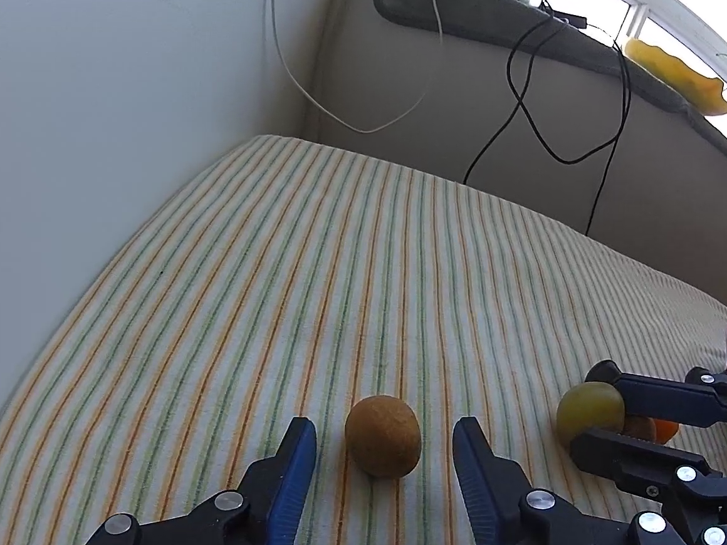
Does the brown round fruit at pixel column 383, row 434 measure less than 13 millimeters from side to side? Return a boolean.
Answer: false
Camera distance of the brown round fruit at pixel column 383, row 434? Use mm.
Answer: Approximately 114 millimeters.
